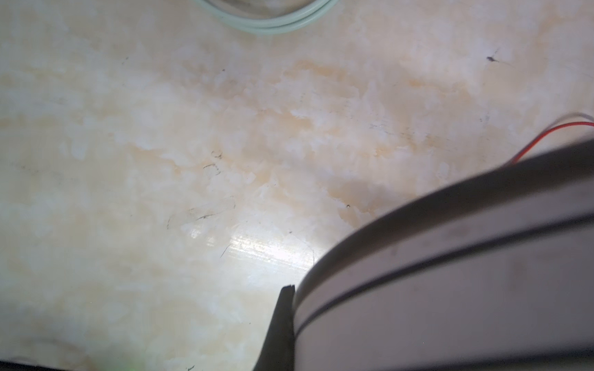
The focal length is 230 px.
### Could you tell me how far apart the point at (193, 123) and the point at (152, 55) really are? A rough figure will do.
0.06 metres

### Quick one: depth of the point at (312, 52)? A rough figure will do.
0.21 metres

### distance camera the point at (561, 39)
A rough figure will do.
0.23 metres

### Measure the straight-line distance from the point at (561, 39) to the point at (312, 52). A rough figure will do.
0.27 metres

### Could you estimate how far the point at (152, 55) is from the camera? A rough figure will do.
0.20 metres

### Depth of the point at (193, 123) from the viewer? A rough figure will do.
0.22 metres

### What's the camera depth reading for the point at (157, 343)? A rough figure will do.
0.26 metres

